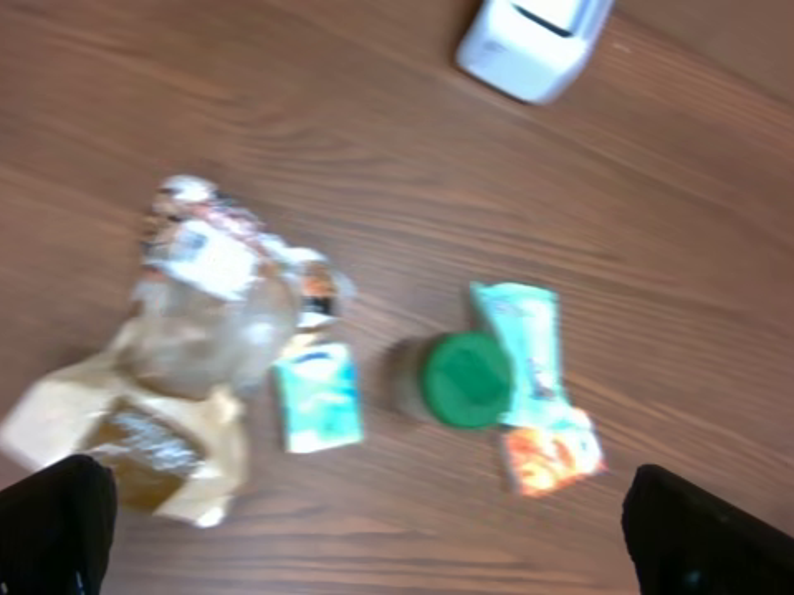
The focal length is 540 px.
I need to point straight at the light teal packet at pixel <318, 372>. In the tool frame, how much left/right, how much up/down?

Go 1.4 in to the left and 5.8 in down.

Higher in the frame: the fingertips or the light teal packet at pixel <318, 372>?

In the frame, the light teal packet at pixel <318, 372> appears higher than the fingertips.

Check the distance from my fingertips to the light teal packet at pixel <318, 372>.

Close to 11.7 in.

